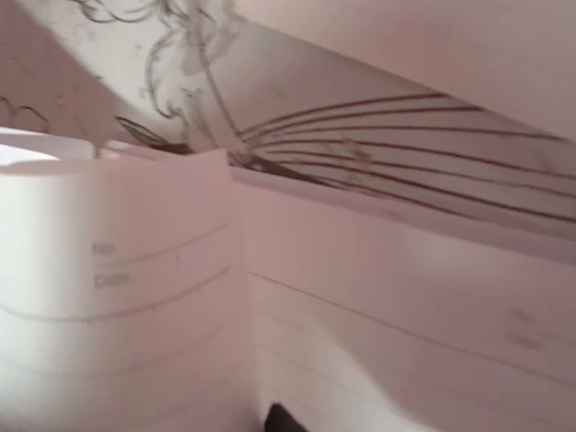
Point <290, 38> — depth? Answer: roughly 5.3 inches
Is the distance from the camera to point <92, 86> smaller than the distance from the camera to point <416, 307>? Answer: no
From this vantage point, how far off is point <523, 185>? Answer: roughly 4.8 inches
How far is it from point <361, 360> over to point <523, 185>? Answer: roughly 1.9 inches
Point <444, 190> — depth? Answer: roughly 5.0 inches
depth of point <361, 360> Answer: roughly 5.3 inches
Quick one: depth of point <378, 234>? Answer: roughly 5.2 inches
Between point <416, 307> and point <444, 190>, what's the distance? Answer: roughly 1.0 inches
